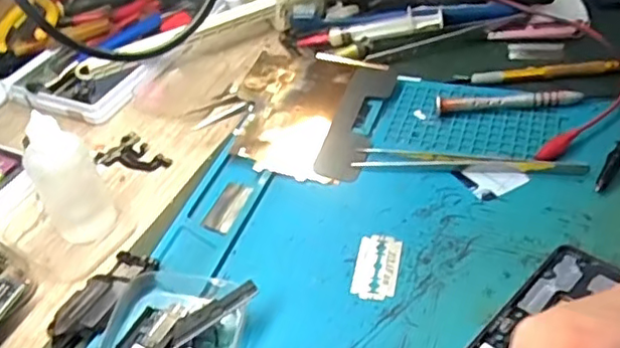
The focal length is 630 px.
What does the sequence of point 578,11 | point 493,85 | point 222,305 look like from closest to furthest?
point 222,305 < point 493,85 < point 578,11

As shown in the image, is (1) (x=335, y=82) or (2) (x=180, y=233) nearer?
(2) (x=180, y=233)

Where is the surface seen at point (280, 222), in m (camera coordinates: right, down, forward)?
(-0.017, 0.028, 0.362)

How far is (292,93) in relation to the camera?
1.449 ft

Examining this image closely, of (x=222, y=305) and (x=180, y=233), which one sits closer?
(x=222, y=305)

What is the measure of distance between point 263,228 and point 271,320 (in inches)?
2.40

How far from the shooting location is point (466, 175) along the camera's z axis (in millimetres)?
375

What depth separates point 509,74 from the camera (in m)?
0.440

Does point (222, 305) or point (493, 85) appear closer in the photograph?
point (222, 305)

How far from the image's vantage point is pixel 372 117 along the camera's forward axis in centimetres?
42.1

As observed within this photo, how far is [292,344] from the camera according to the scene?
1.002 ft

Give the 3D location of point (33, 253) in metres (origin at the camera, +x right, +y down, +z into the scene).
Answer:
(-0.161, 0.047, 0.369)

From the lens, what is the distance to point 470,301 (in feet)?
1.022

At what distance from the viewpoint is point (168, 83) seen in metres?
0.488

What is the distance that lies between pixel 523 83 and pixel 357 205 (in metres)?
0.153

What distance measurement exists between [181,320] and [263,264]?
0.181 ft

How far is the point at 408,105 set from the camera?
0.432 meters

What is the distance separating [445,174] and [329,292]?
0.345 feet

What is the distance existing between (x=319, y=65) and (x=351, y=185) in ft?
0.356

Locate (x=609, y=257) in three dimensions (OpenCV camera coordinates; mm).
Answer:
(151, 42, 320)

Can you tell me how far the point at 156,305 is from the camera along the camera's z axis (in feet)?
1.043

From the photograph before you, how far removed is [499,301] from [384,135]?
0.141 meters

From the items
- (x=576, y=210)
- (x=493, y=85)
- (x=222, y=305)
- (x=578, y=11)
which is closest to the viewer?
(x=222, y=305)
